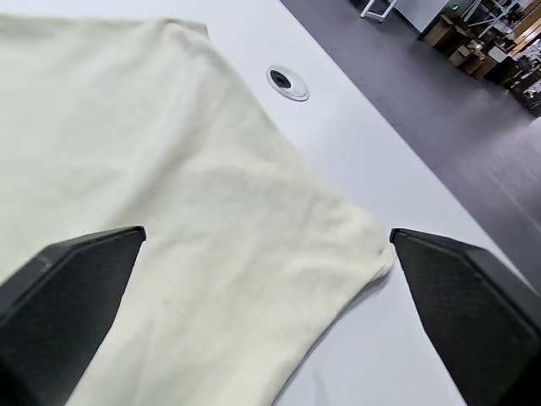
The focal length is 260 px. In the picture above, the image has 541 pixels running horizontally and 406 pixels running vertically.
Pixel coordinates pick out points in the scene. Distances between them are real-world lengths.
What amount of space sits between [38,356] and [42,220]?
105 millimetres

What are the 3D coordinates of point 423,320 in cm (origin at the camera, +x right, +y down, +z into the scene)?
(4.8, 3.2, 8.0)

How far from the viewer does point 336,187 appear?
0.810 feet

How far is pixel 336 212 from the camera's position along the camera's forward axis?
22.8 cm

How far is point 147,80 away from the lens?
210 mm

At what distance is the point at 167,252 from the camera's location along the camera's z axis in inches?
5.84

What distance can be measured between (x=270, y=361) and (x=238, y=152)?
154 mm

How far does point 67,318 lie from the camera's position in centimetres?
6.1

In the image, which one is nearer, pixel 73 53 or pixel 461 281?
pixel 461 281

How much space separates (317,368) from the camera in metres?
0.155

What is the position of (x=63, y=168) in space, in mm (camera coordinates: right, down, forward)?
(-117, -27, 146)

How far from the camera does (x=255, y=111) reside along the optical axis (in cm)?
25.2

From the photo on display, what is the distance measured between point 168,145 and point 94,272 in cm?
13.7

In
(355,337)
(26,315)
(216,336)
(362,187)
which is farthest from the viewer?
(362,187)

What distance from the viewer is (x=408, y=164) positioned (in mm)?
336

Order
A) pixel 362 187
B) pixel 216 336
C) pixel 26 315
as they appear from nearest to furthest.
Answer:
pixel 26 315 → pixel 216 336 → pixel 362 187

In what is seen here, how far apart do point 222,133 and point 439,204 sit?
0.275m

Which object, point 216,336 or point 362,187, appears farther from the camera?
point 362,187

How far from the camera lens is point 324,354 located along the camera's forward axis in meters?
0.161

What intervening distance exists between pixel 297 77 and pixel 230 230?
246 millimetres

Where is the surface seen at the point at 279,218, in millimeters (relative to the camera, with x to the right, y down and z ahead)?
(7, 1, 197)

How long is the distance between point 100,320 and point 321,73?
38.7 cm

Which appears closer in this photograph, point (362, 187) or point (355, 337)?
point (355, 337)
